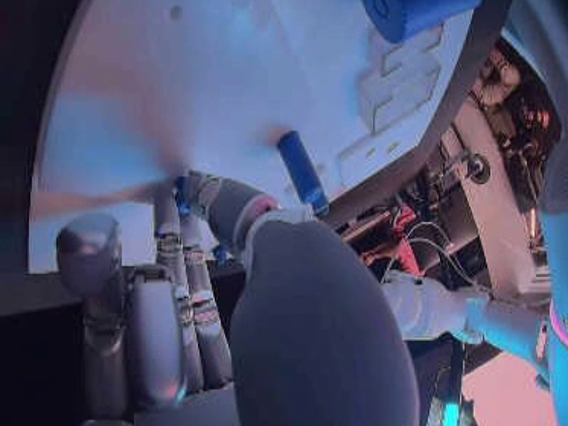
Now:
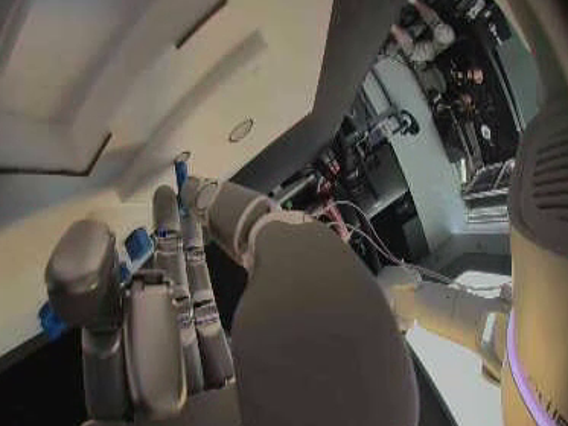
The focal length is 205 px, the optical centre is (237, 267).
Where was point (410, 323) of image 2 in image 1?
[477, 337]
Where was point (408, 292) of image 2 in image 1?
[478, 309]
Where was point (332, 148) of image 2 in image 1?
[417, 182]
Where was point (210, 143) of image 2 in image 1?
[379, 150]
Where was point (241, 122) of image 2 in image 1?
[393, 143]
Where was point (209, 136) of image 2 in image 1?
[382, 145]
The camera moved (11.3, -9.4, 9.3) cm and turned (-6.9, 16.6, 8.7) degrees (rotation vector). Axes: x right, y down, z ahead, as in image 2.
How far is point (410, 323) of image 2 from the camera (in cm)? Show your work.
Same point in image 1: (477, 337)
Lens distortion: too large to triangulate
Depth by eye ≈ 35.5 cm
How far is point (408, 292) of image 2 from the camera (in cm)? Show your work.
Same point in image 1: (478, 309)
Lens distortion: too large to triangulate
Depth by eye ≈ 35.5 cm
